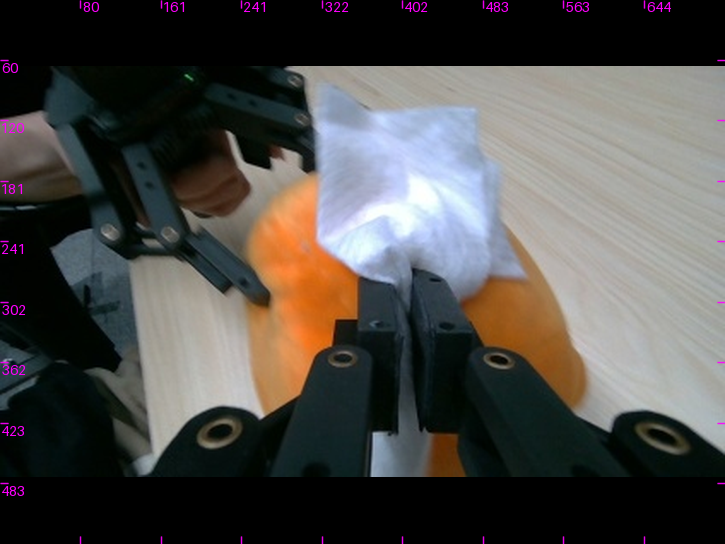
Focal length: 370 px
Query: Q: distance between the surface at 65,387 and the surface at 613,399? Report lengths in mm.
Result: 390
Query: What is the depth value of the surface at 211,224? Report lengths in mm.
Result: 316
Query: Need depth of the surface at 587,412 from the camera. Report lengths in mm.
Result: 169
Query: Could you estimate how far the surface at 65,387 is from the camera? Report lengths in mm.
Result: 308
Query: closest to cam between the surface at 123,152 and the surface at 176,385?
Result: surface at 123,152
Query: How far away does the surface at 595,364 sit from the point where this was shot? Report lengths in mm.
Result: 182
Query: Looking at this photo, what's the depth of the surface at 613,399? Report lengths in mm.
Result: 171
